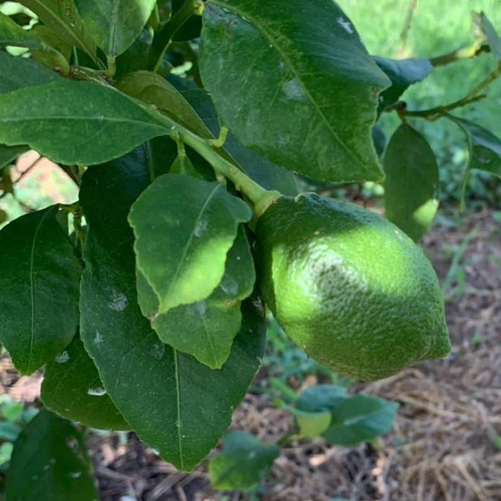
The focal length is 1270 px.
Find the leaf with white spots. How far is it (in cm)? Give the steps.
Position in the image: (132, 341)
Opposite edges: (91, 168), (199, 461)
Span in pixels = sqrt((199 - 91)^2 + (461 - 168)^2) = 312 px
True span ≈ 11.1 cm
Depth = focal length * true span / span in pixels = 1270 * 11.1 / 312 = 45.2 cm
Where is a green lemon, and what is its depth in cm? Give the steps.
Position in the image: (349, 287)
Opposite edges: (263, 213), (432, 358)
Span in pixels = sqrt((432 - 263)^2 + (358 - 213)^2) = 223 px
True span ≈ 7.7 cm
Depth = focal length * true span / span in pixels = 1270 * 7.7 / 223 = 43.9 cm
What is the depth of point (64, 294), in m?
0.495
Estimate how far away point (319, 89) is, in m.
0.438
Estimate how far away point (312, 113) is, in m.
0.435
